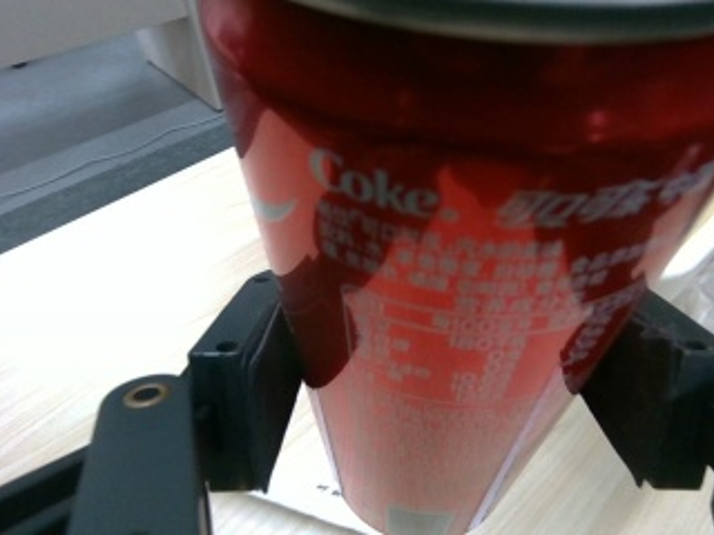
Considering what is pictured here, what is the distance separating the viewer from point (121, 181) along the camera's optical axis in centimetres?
150.0

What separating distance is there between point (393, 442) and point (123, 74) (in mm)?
2209

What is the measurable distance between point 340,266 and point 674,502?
0.281 meters

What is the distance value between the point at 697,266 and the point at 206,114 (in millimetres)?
1782

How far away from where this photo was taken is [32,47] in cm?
130.9

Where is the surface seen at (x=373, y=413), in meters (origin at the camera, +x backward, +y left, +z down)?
(-0.072, -0.003, 0.022)

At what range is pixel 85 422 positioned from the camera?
0.285m

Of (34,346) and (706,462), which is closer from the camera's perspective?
(706,462)

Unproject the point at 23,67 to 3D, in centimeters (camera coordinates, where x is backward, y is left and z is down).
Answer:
(-199.3, 129.0, -77.7)

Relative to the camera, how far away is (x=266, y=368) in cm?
7.8

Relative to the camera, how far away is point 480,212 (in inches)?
1.60

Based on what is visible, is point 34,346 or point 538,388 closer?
point 538,388

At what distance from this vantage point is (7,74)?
1.951 metres

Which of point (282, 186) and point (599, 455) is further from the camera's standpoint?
point (599, 455)

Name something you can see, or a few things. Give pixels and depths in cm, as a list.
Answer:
- can [462,277]: 4.6 cm

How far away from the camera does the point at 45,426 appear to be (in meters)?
0.285

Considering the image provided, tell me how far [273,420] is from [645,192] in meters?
0.065

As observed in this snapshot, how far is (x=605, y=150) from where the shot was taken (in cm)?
3.6
